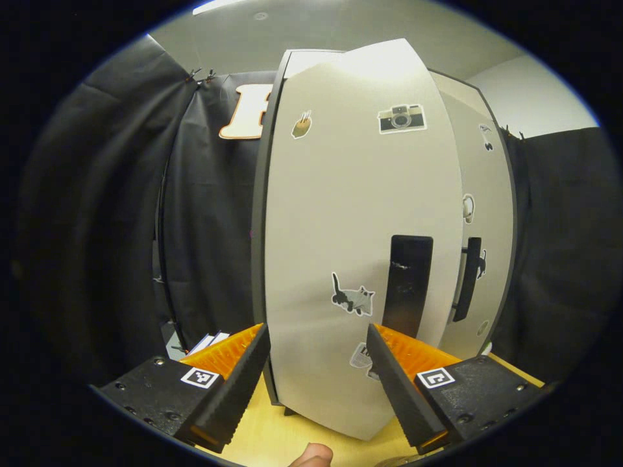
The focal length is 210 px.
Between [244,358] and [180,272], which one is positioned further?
[180,272]

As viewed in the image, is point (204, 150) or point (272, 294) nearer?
point (272, 294)

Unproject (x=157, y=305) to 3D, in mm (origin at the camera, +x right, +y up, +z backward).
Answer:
(-534, -275, -528)

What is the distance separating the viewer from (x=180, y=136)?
560 mm

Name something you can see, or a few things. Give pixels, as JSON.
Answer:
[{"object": "handle", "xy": [408, 285]}]

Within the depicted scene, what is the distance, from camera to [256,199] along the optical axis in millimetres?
290

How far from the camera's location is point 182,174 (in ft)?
1.900

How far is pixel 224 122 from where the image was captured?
23.26 inches

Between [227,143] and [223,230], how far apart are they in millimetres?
331

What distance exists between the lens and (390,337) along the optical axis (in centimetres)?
11.5

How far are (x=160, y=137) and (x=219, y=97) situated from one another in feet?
0.947

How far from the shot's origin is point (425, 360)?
79 millimetres

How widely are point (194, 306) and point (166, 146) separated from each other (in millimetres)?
632

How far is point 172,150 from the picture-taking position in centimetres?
55.6

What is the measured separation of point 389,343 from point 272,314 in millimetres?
207

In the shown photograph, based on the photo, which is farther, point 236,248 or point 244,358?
point 236,248

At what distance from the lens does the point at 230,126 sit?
58.4 cm

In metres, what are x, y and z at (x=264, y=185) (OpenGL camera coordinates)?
(-0.068, 0.078, -0.286)
